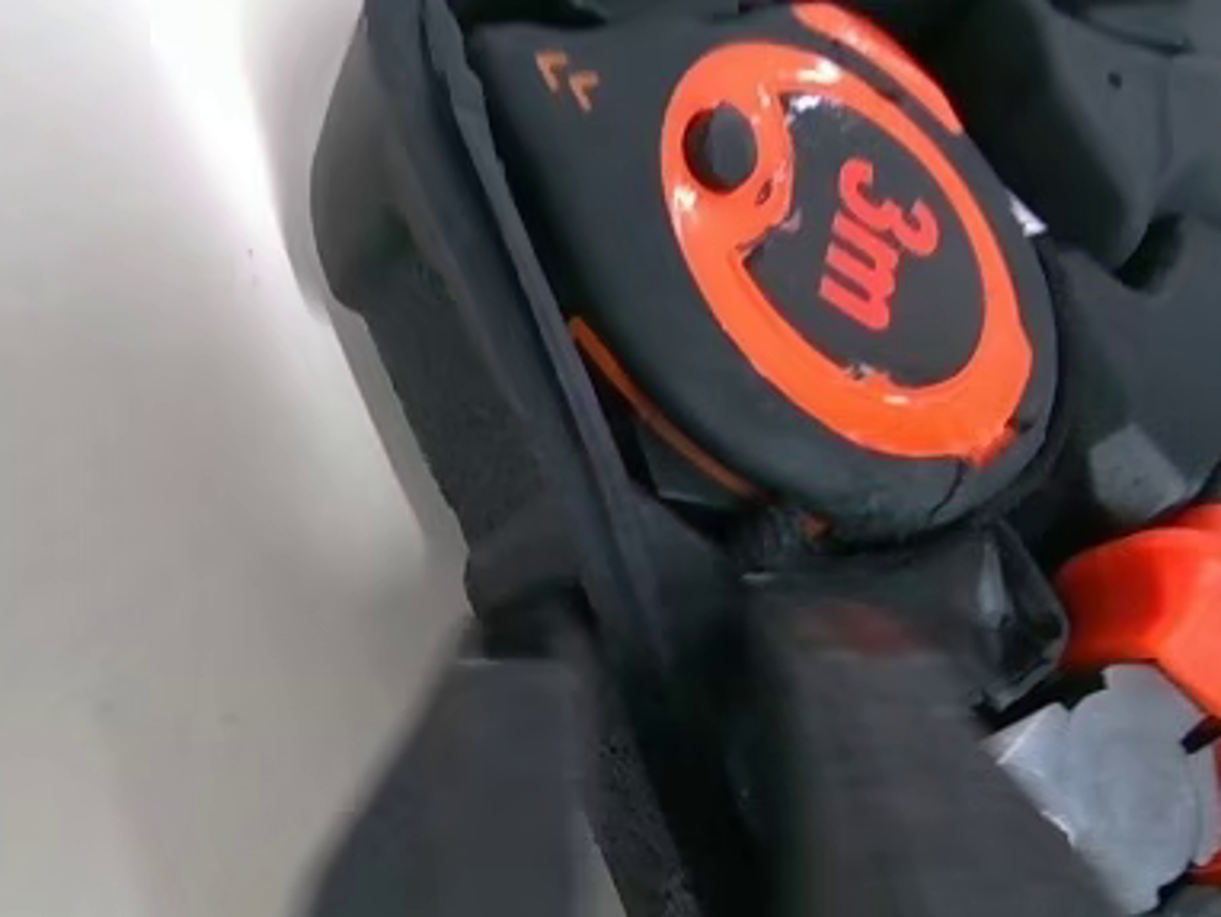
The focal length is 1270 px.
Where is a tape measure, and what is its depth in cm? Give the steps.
Location: (791, 260)
Edges: (687, 21), (906, 532)
Size in the image = √((906 - 687)² + (532 - 21)²) = 556 px
Actual size ≈ 5.1 cm
Depth = focal length · actual size / size in the image = 1270 · 5.1 / 556 = 11.6 cm
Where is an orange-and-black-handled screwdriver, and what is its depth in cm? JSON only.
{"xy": [1110, 132], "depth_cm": 14.2}
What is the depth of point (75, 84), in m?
0.116
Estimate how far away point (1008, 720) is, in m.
0.115
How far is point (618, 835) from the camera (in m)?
0.099
